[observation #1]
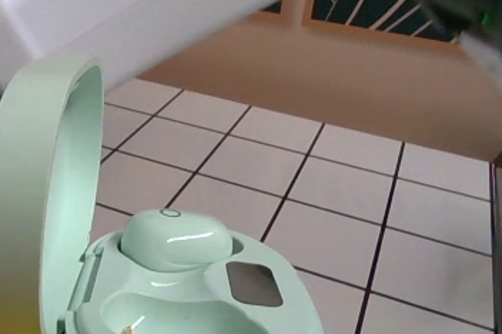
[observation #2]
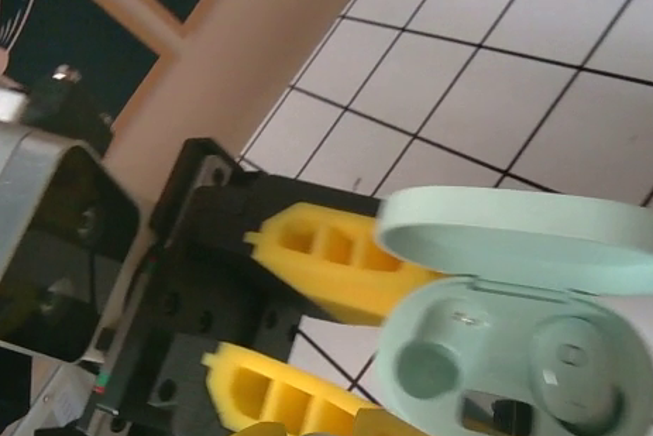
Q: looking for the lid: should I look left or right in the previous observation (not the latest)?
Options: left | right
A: left
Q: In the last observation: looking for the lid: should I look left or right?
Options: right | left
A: right
